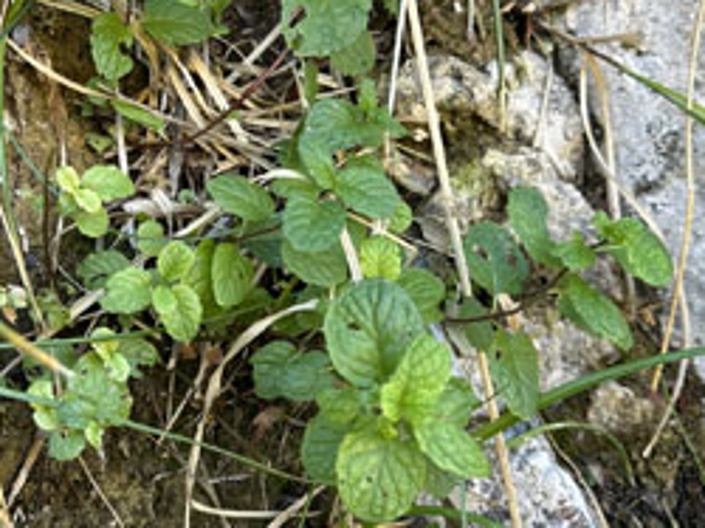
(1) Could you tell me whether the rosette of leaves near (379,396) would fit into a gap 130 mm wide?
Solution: Yep
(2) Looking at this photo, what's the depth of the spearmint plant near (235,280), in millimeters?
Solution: 488
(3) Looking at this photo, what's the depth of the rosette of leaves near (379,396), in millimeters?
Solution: 439
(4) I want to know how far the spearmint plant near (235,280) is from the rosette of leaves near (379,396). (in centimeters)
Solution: 7
